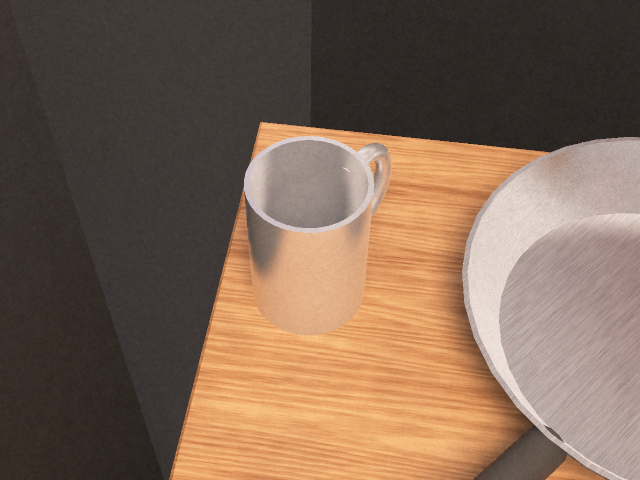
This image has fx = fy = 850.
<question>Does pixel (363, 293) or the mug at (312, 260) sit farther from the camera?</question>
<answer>Pixel (363, 293)</answer>
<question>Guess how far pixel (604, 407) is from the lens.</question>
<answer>455 mm</answer>
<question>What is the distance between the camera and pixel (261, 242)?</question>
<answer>435 mm</answer>
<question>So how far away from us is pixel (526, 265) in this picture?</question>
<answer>514 mm</answer>
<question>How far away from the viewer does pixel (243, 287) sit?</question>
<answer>505 mm</answer>
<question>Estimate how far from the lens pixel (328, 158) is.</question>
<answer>460 mm</answer>
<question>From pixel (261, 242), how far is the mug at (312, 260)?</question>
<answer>28 mm</answer>
